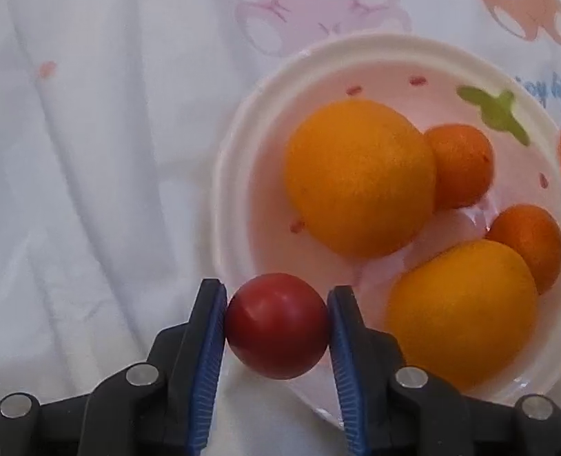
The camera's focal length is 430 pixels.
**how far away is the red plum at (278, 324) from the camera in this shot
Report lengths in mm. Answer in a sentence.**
In camera coordinates, the red plum at (278, 324) has a depth of 107 millimetres.

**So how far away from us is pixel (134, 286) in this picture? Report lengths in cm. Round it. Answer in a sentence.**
The depth of pixel (134, 286) is 16 centimetres.

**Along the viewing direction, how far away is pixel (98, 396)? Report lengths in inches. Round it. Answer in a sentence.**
The depth of pixel (98, 396) is 3 inches.

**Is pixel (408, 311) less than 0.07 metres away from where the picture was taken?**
No.

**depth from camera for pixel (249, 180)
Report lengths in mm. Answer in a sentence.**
Looking through the camera, pixel (249, 180) is about 172 millimetres away.

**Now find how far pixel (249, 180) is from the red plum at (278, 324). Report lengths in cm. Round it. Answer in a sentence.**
The estimated distance from pixel (249, 180) to the red plum at (278, 324) is 8 centimetres.

